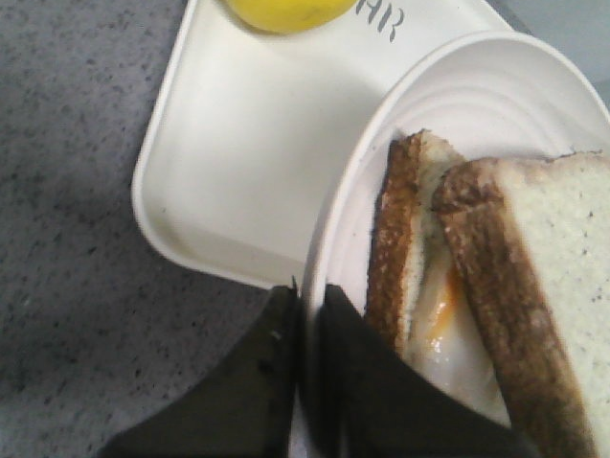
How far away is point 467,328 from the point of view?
0.162 metres

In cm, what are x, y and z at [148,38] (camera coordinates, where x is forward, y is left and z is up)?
(21.7, 7.3, 8.9)

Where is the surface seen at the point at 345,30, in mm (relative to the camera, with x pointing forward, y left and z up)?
(299, -26, 128)

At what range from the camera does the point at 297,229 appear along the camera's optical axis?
0.854ft

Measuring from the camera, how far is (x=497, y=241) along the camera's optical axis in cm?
15.0

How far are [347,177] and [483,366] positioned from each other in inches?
3.44

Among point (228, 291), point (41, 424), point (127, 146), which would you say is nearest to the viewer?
point (41, 424)

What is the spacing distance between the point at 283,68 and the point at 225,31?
3.9 centimetres

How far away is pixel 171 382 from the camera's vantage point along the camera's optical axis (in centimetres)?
20.6

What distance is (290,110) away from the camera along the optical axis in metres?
0.265

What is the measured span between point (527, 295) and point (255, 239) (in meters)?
0.135

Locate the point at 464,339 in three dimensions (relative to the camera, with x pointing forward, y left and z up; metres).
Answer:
(0.162, -0.054, -0.037)

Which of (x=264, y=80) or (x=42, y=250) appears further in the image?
(x=264, y=80)

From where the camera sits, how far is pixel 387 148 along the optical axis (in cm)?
16.8

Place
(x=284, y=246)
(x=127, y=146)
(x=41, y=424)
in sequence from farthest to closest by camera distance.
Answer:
(x=284, y=246) > (x=127, y=146) > (x=41, y=424)

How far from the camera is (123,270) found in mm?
199

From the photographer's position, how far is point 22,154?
0.181 m

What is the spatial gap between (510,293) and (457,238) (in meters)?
0.024

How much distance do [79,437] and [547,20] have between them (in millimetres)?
548

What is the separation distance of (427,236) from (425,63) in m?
0.057

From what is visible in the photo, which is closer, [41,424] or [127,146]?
[41,424]

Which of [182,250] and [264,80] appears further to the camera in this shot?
[264,80]

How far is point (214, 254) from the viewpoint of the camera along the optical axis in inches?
8.78
